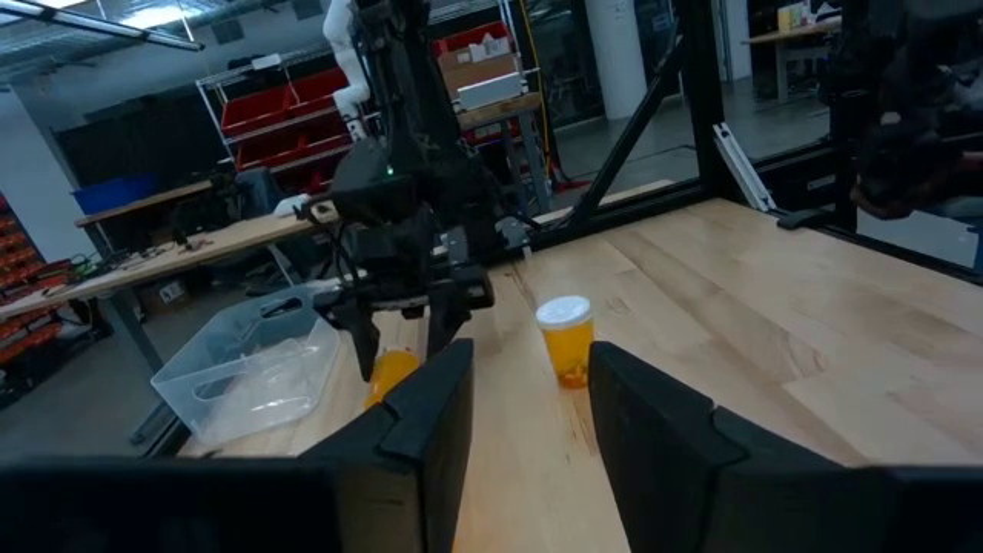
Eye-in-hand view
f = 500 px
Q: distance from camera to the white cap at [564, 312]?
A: 15.8 in
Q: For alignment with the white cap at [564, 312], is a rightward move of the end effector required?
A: Yep
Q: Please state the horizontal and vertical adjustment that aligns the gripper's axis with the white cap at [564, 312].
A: Right 1.7 in, down 4.1 in
